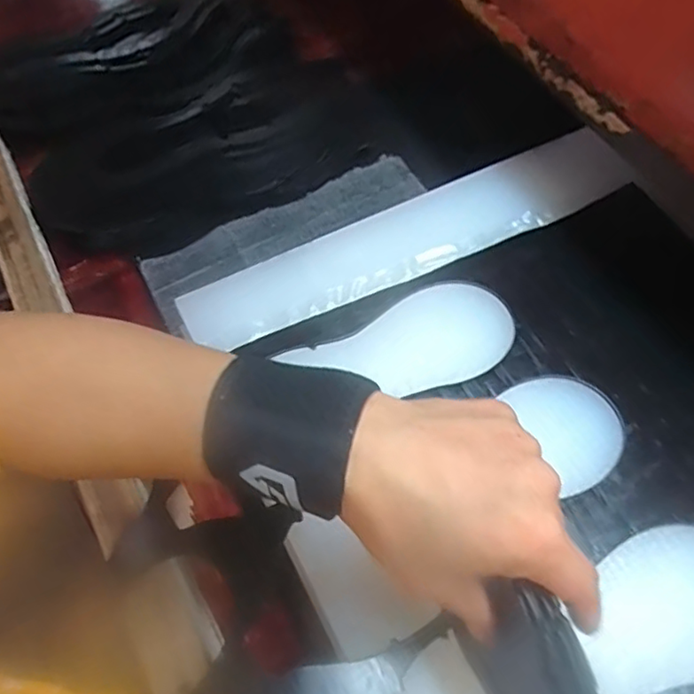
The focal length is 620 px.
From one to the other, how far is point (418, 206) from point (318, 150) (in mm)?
111

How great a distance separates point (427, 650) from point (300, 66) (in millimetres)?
493

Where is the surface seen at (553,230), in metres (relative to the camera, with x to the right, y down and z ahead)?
(0.145, -0.082, 0.451)

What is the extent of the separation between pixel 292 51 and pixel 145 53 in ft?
0.427

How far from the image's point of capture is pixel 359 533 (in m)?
0.224

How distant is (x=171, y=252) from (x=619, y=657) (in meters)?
0.404

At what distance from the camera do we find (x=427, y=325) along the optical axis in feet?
1.342

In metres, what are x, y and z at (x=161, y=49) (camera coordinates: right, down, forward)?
(-0.166, -0.264, 0.568)

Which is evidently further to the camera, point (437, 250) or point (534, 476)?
point (437, 250)

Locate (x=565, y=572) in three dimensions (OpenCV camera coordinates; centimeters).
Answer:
(7.8, 8.1, 21.9)

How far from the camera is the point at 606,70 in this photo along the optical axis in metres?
0.401

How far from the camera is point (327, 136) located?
0.524 meters

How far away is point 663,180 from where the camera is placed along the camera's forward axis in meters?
0.407

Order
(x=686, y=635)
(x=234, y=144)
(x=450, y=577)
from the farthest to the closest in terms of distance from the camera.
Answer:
(x=234, y=144)
(x=686, y=635)
(x=450, y=577)

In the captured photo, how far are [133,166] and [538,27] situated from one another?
12.33 inches

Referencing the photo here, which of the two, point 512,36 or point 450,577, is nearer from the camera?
point 450,577

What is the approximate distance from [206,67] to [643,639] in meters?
0.544

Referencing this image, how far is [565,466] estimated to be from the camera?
1.167 ft

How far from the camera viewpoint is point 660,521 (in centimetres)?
33.8

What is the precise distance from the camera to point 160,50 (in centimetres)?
56.8

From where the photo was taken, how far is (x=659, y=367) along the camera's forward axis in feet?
1.286

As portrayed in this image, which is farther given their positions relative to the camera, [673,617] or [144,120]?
[144,120]

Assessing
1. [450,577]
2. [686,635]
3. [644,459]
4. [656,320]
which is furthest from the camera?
[656,320]
